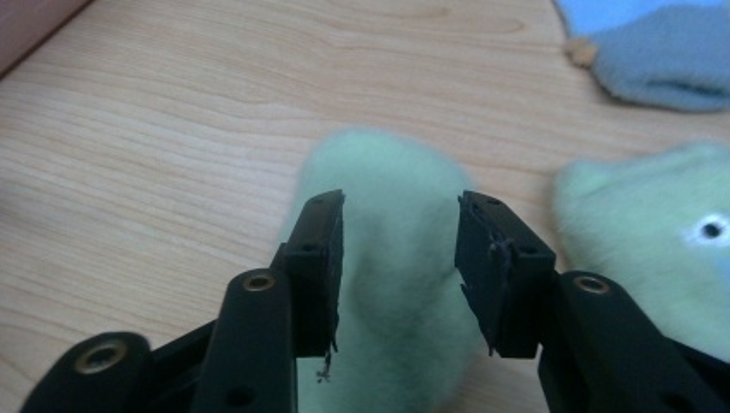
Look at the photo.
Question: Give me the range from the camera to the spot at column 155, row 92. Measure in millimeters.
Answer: Approx. 190 mm.

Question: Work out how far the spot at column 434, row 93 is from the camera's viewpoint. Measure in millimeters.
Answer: Approx. 179 mm.

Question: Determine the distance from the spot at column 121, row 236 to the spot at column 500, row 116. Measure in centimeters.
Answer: Approx. 16.9 cm.

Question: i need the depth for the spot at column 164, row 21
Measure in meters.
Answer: Approx. 0.220 m.

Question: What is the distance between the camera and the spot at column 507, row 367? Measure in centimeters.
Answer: Approx. 11.9 cm.

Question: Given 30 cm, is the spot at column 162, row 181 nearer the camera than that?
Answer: Yes.

